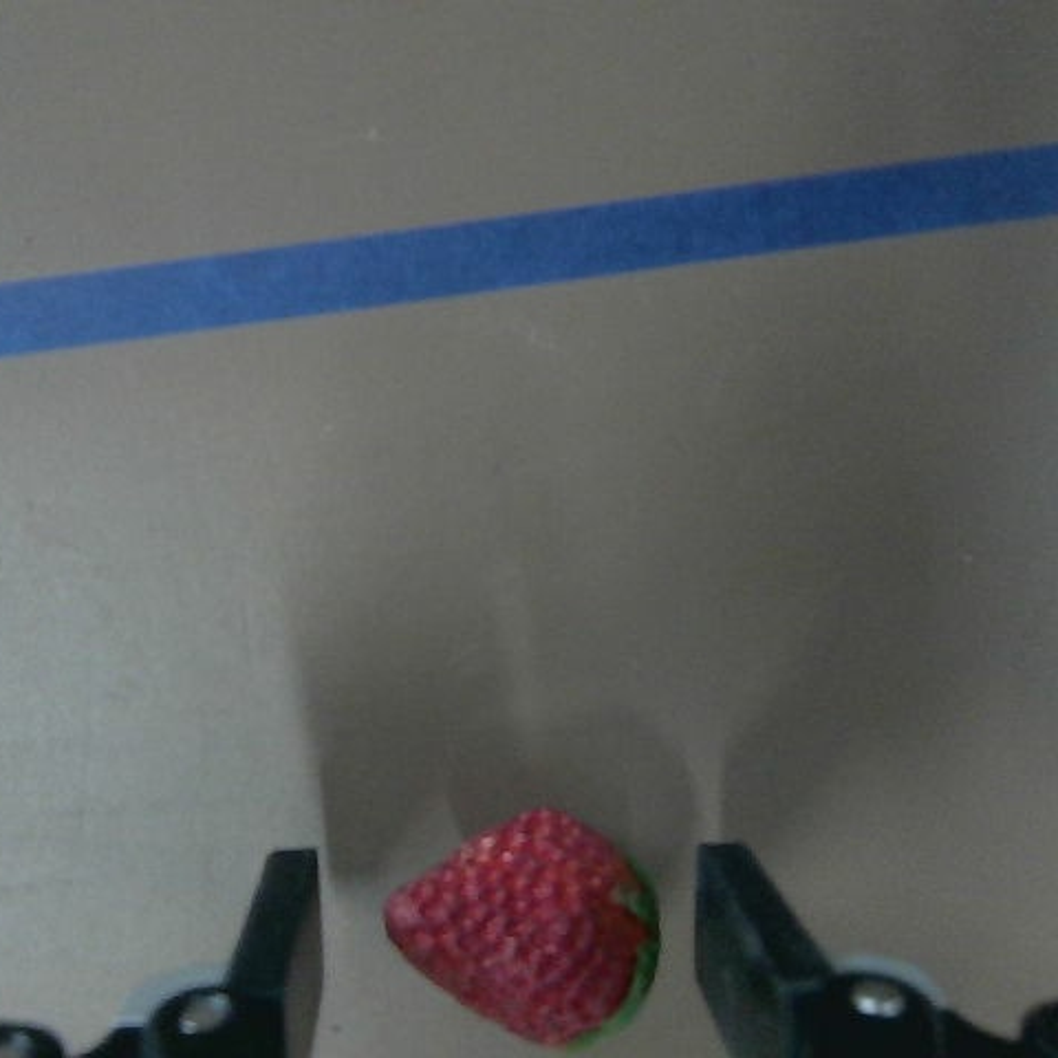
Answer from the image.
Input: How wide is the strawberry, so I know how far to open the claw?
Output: About 3.4 centimeters.
